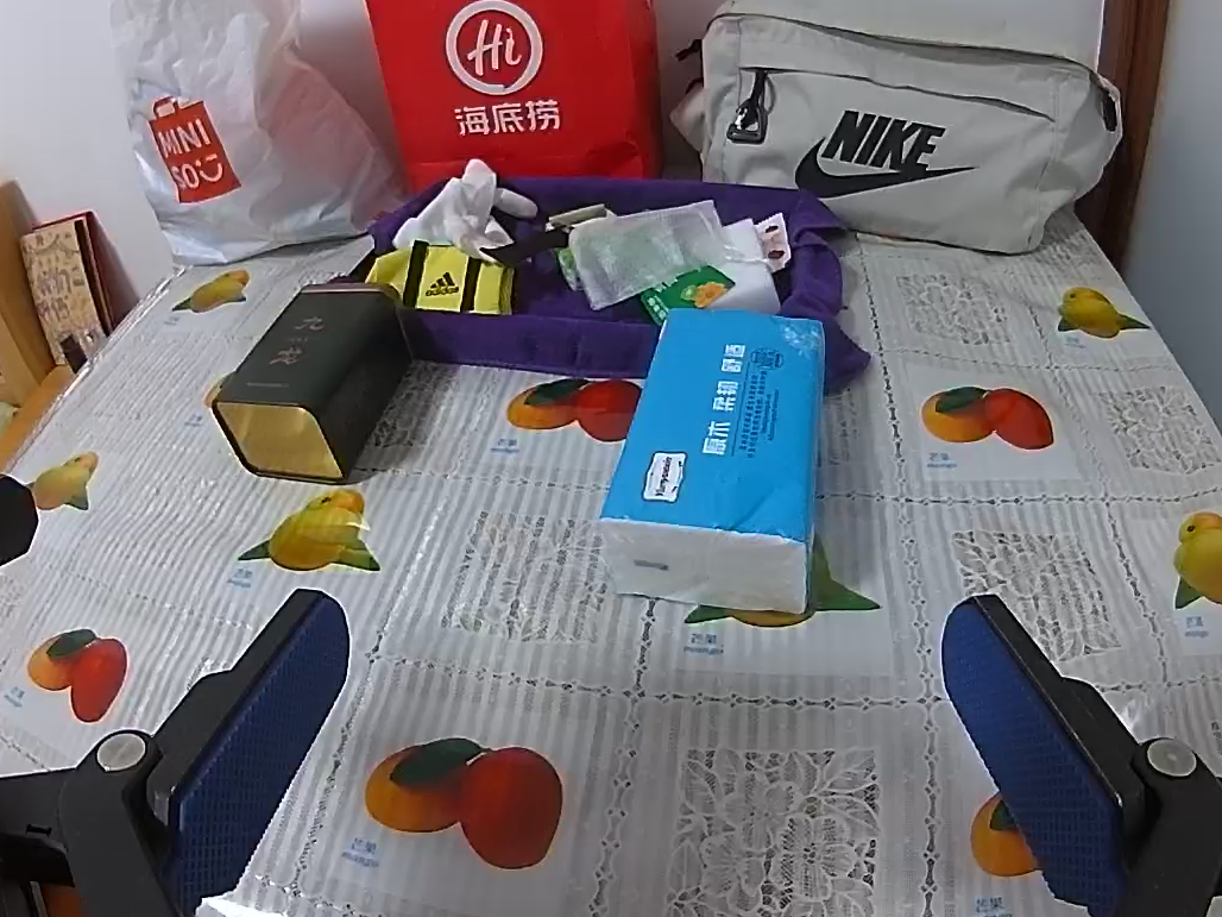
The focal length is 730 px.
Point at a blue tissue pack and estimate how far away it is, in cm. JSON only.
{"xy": [706, 514], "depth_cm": 29.5}
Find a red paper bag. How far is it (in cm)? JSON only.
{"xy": [515, 36], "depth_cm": 54.0}
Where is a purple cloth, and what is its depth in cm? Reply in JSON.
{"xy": [555, 331], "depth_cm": 44.4}
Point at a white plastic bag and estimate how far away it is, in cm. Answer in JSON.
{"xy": [251, 154], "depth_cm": 53.4}
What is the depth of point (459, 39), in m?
0.546
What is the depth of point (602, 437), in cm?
41.8
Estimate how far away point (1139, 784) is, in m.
0.060
